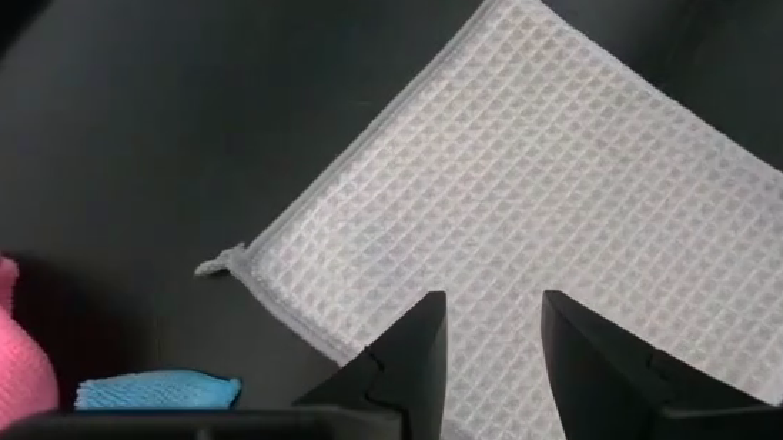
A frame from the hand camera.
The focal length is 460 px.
Input: How much higher or lower than the tool line is the blue towel at (157,389), as seen by the wrist camera? Give it in m. Count down as positive.
Output: 0.058
Input: Which direction along the image's vertical axis must the gripper shift to point at the pink towel at (24,373)?
Output: down
Input: Right or left: which way to slide the gripper toward the blue towel at (157,389)?
Output: left
